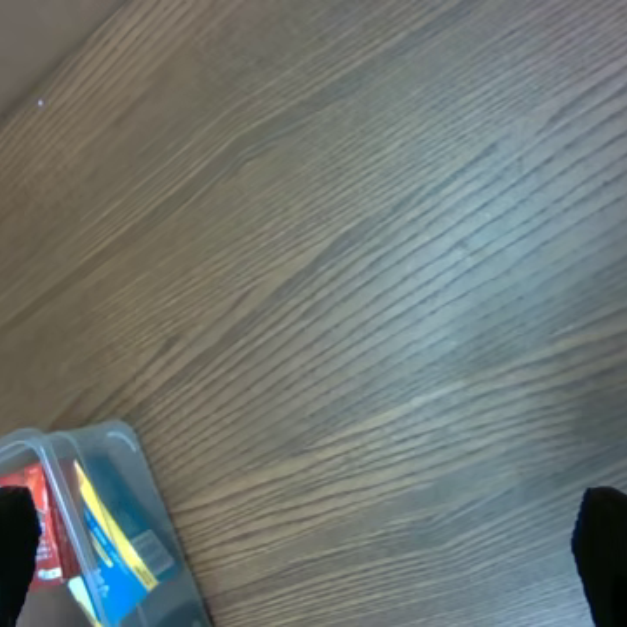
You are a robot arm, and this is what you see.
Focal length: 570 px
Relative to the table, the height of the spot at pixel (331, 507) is 0 inches.
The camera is 15 inches above the table.
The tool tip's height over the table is 11 inches.
